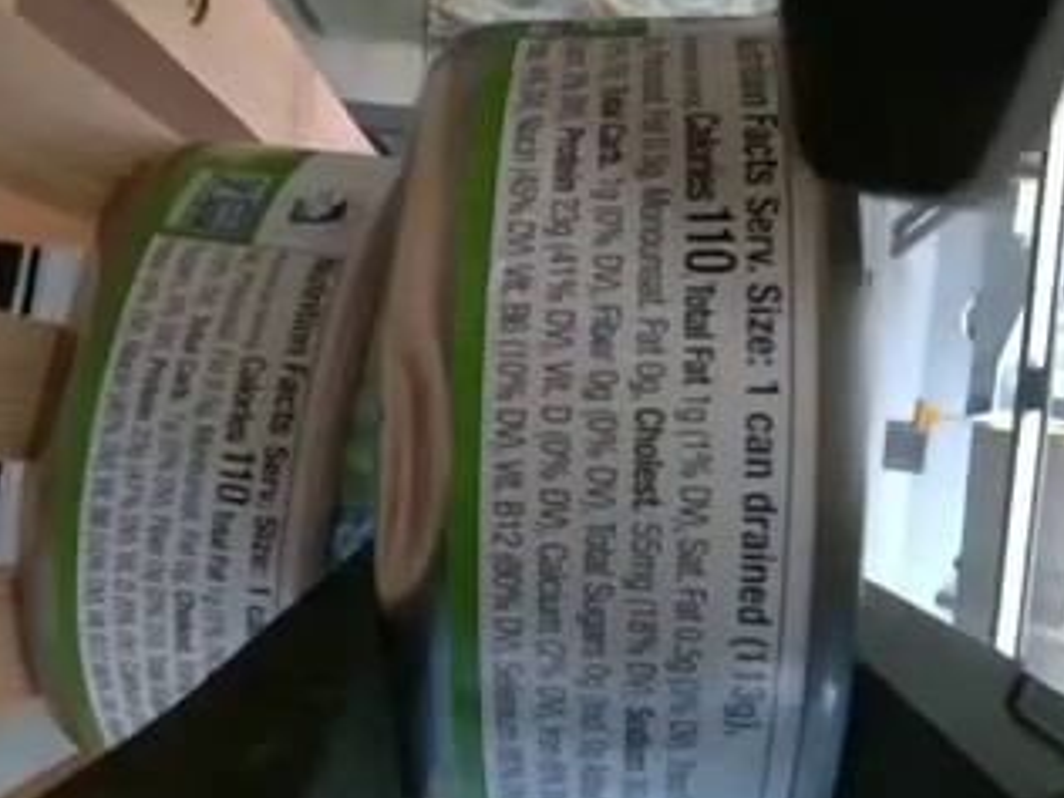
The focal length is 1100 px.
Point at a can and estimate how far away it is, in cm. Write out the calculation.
Location: (624, 439)
Opposite edges: (382, 449), (863, 449)
Size in pixels = 863 − 382 = 481 px
Physical size ≈ 3.5 cm
Distance from the camera = focal length × physical size ÷ size in pixels = 1100 × 3.5 ÷ 481 = 8.0 cm
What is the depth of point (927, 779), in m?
0.07
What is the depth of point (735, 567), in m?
0.08
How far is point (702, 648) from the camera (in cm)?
7.7
